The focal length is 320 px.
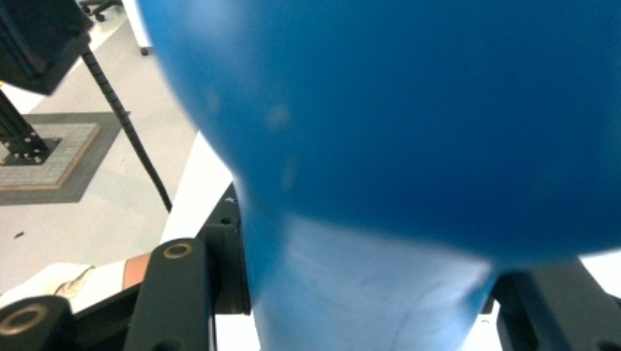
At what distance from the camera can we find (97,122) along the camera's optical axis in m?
0.880

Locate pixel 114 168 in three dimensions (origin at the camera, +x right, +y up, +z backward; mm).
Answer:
(-499, 16, -810)

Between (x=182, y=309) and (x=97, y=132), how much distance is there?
39.18 inches

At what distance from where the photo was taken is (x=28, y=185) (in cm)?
71.1

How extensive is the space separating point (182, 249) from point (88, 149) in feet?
3.118

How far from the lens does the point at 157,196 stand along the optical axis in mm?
762

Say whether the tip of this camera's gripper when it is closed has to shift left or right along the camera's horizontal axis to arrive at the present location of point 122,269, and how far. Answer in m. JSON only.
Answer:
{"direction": "left", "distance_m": 0.200}

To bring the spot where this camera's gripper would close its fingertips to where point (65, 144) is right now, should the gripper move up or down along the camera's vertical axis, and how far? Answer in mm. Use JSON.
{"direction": "up", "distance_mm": 85}

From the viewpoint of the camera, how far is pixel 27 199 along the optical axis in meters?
0.723

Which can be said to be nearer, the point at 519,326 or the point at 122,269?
the point at 519,326

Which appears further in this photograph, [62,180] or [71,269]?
[62,180]

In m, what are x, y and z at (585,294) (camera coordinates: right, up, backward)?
(0.050, -0.022, -0.058)

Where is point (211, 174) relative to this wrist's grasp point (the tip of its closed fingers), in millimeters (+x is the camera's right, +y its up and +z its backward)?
(-130, 7, -279)

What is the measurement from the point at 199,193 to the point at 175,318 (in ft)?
1.086

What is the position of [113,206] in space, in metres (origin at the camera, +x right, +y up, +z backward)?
(-0.455, -0.074, -0.734)

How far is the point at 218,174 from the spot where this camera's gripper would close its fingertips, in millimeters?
304

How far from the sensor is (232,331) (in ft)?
0.865

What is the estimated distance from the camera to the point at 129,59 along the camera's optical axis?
3.786 feet

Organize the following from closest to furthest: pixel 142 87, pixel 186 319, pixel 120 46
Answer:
pixel 186 319 → pixel 142 87 → pixel 120 46

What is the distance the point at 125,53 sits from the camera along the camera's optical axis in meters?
1.186

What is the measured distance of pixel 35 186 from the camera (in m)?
0.719

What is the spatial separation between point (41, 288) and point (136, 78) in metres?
0.959

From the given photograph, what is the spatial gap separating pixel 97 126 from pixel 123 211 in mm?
295

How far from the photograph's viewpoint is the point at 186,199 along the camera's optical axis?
0.361 m

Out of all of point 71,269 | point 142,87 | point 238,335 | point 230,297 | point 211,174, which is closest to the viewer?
point 230,297

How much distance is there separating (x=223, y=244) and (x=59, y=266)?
1.073 feet

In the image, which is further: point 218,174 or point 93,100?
point 93,100
